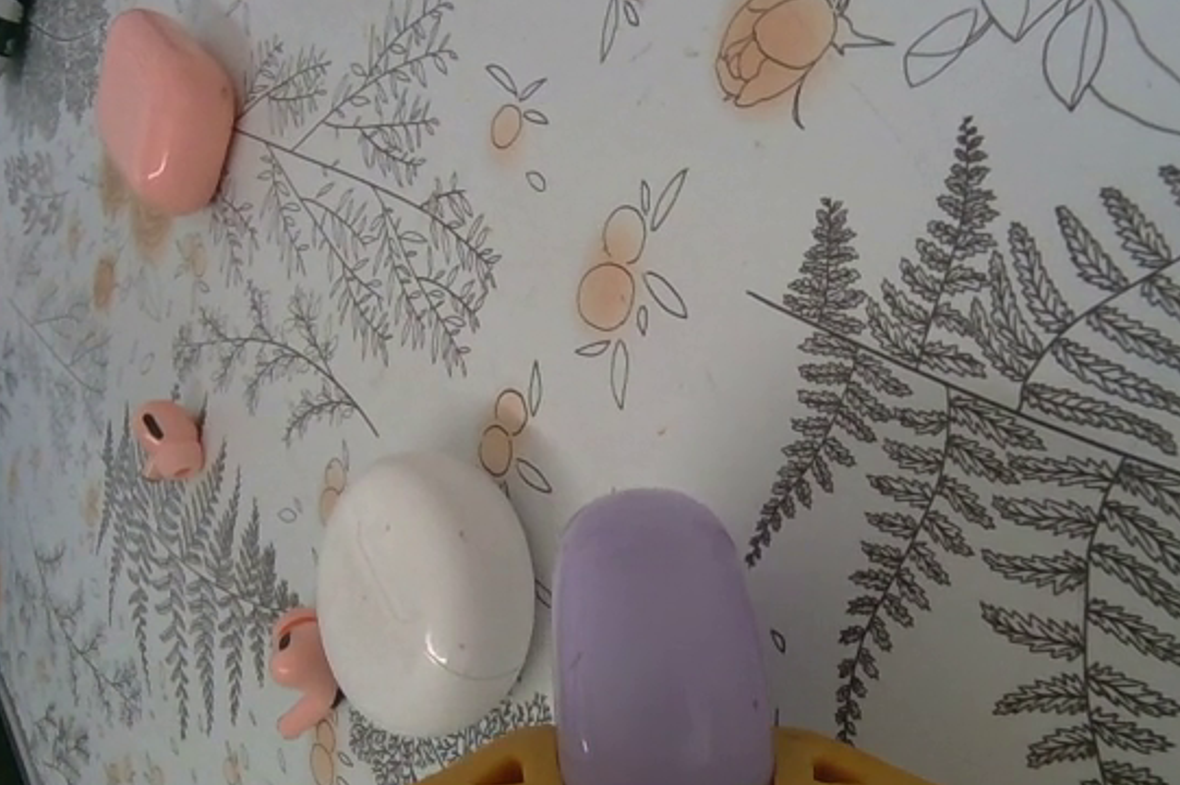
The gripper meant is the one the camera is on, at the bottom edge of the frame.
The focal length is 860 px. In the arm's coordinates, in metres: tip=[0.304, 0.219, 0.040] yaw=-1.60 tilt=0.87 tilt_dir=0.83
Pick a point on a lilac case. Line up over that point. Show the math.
Lilac case: at (655, 655)
Going straight down, the gripper lands at: (805, 734)
Offset right in the image ~ 0.011 m (as if seen from straight overhead; perspective puts the point's pixel left of the landing spot)
Offset up in the image ~ 0.017 m
Image right, in the arm's axes = (cos(yaw), sin(yaw)) = (cos(-1.60), sin(-1.60)) = (-0.029, -1.000)
Image up, in the arm's axes = (-sin(yaw), cos(yaw)) = (1.000, -0.029)
Move = offset right * image right + offset up * image up = 0.011 * (-0.029, -1.000) + 0.017 * (1.000, -0.029) = (0.017, -0.011) m
Target = tip + move = (0.304, 0.219) + (0.017, -0.011) = (0.321, 0.208) m
Length of the move = sqrt(0.017**2 + (-0.011)**2) = 0.02025 m
Already lined up (within 0.02 m)? 0.02025 >= 0.02, so no
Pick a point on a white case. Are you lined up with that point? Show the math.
White case: at (426, 592)
Going straight down, the gripper lands at: (805, 734)
Offset right in the image ~ -0.056 m
Offset up in the image ~ 0.017 m
Image right, in the arm's axes = (cos(yaw), sin(yaw)) = (cos(-1.60), sin(-1.60)) = (-0.029, -1.000)
Image up, in the arm's axes = (-sin(yaw), cos(yaw)) = (1.000, -0.029)
Move = offset right * image right + offset up * image up = -0.056 * (-0.029, -1.000) + 0.017 * (1.000, -0.029) = (0.019, 0.056) m
Target = tip + move = (0.304, 0.219) + (0.019, 0.056) = (0.323, 0.275) m
Length of the move = sqrt(0.019**2 + 0.056**2) = 0.059 m
Lined up (within 0.02 m)? 0.059 >= 0.02, so no
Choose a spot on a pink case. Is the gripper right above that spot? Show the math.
Pink case: at (164, 110)
Going straight down, the gripper lands at: (805, 734)
Offset right in the image ~ -0.174 m
Offset up in the image ~ 0.134 m
Image right, in the arm's axes = (cos(yaw), sin(yaw)) = (cos(-1.60), sin(-1.60)) = (-0.029, -1.000)
Image up, in the arm's axes = (-sin(yaw), cos(yaw)) = (1.000, -0.029)
Move = offset right * image right + offset up * image up = -0.174 * (-0.029, -1.000) + 0.134 * (1.000, -0.029) = (0.139, 0.170) m
Target = tip + move = (0.304, 0.219) + (0.139, 0.170) = (0.443, 0.389) m
Length of the move = sqrt(0.139**2 + 0.170**2) = 0.220 m
Lined up (within 0.02 m)? 0.220 >= 0.02, so no
